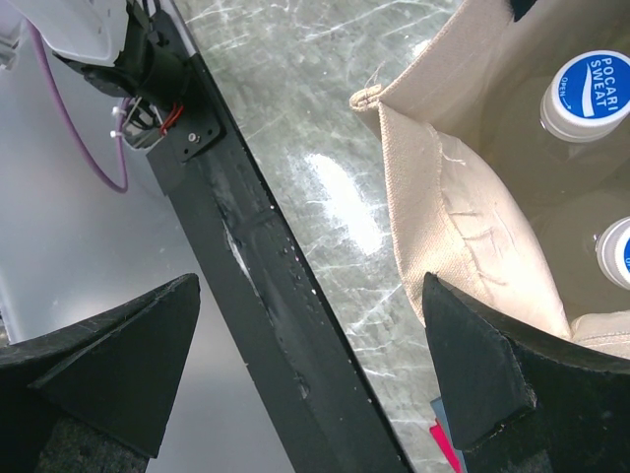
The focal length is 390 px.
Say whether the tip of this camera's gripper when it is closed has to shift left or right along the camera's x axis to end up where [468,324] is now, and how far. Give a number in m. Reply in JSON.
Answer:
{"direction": "right", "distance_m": 0.043}

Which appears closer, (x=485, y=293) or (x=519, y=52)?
(x=485, y=293)

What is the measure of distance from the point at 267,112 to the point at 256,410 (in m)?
0.34

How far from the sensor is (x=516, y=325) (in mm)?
92

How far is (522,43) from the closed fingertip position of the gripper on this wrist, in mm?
129

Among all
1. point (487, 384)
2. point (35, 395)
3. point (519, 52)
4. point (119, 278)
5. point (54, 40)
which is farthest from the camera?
point (119, 278)

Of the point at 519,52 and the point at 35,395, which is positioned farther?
the point at 519,52

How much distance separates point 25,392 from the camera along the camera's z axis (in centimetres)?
6.4

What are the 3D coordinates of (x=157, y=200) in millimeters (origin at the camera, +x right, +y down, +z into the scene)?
(-210, -43, 494)

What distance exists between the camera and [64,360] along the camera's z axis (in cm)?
7.4

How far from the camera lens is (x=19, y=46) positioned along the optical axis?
0.62 metres

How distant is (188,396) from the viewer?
1.539 ft

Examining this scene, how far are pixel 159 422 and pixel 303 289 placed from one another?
0.30 meters

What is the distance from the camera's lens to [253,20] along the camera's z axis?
451 mm

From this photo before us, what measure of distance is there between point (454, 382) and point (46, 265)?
25.62 inches

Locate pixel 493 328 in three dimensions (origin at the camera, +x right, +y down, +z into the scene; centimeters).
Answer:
(3.9, 2.2, 8.8)

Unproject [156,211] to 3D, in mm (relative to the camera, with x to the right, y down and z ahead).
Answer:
(-213, -29, 494)

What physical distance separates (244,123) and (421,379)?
1.099ft

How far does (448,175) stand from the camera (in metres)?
0.14

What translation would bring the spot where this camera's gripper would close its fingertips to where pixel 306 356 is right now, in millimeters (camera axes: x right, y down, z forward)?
(-11, 110, 259)

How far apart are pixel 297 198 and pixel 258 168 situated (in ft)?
0.22

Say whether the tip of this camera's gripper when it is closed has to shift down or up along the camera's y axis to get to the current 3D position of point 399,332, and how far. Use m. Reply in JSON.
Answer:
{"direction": "down", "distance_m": 0.077}

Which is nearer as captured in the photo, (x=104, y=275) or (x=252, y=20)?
(x=252, y=20)

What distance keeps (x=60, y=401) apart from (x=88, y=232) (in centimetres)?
55.1

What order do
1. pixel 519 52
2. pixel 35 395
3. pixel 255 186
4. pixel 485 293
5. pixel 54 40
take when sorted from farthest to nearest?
pixel 255 186
pixel 54 40
pixel 519 52
pixel 485 293
pixel 35 395

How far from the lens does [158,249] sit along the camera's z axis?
1.612 ft

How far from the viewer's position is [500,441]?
0.08 meters
